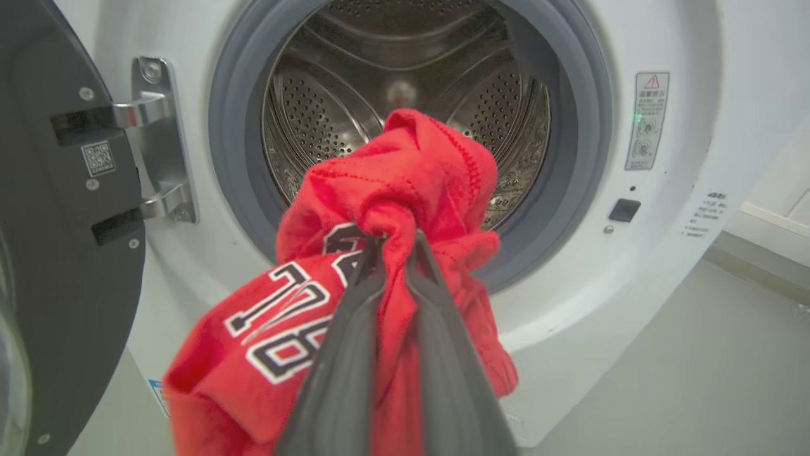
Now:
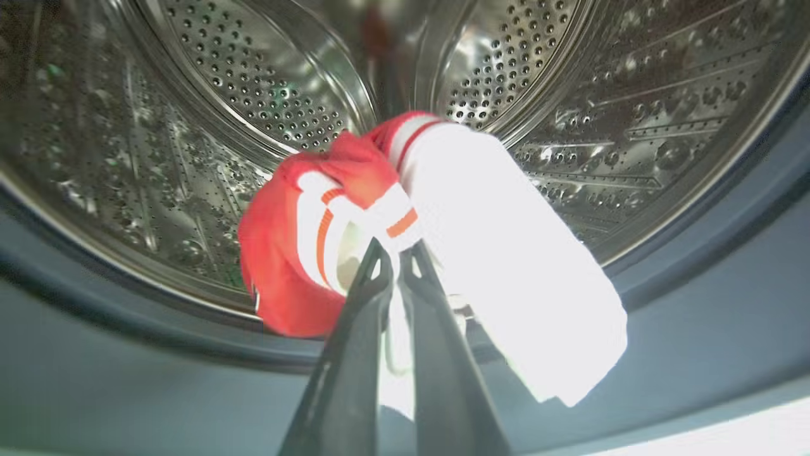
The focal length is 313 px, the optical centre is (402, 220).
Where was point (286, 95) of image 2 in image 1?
[334, 147]
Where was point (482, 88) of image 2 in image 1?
hidden
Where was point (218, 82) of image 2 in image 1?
[294, 133]
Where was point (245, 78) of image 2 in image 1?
[312, 133]
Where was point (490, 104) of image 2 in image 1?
hidden
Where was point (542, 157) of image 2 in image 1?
[491, 201]
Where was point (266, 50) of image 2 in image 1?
[329, 119]
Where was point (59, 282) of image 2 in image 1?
[270, 191]
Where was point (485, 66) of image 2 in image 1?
hidden
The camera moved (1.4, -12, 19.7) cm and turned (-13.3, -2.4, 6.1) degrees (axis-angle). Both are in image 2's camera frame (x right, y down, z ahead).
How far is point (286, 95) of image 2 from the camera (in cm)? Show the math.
Match in image 1: (334, 147)
Lens distortion: small
With the camera's turn undone = (334, 147) rotated by (13.3, 2.4, -6.1) degrees = (331, 74)
Parallax in x = 331 - 286 = 45 px
Pixels from centre = 331 - 402 = -71 px
Depth = (focal length · move right - pixels from centre · move ahead) / parallax = (313 · 1.4 - (-71) · 19.7) / 45 = (438.2 - (-1398.7)) / 45 = 1836.9 / 45 = 40.8 cm
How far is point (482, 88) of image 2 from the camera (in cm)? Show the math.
Match in image 1: hidden, so can't triangulate
Depth ≈ 41.7 cm
